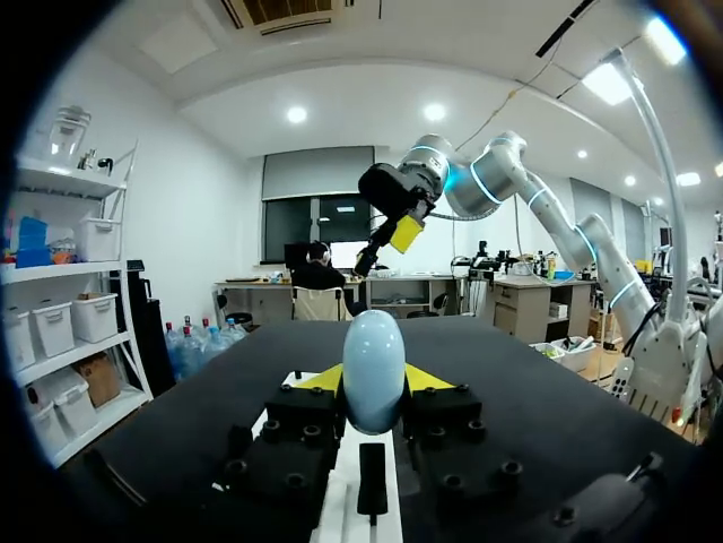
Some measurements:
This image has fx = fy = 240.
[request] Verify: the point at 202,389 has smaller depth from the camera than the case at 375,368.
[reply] no
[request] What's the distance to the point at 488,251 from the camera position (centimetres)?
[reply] 274.2 centimetres
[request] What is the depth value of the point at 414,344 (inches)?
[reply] 20.5 inches
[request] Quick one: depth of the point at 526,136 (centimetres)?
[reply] 205.7 centimetres
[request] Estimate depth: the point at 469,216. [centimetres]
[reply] 44.9 centimetres
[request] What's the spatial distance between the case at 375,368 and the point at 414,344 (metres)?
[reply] 0.460 metres
